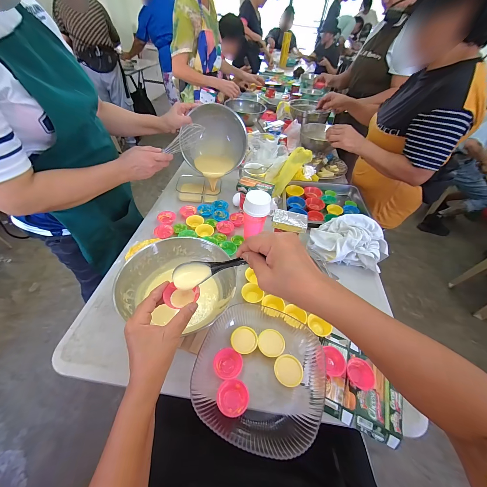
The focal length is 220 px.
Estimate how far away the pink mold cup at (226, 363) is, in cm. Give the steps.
Opposite edges: (228, 347), (228, 379)
Physical size ≈ 6.5 cm
Size in the image = 379 - 347 = 32 px
Depth = focal length · physical size / size in the image = 220 · 6.5 / 32 = 44.7 cm
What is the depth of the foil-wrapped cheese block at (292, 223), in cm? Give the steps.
Opposite edges: (272, 218), (307, 225)
Physical size ≈ 10.0 cm
Size in the image = √((307 - 272)² + (225 - 218)²) = 36 px
Depth = focal length · physical size / size in the image = 220 · 10.0 / 36 = 61.1 cm
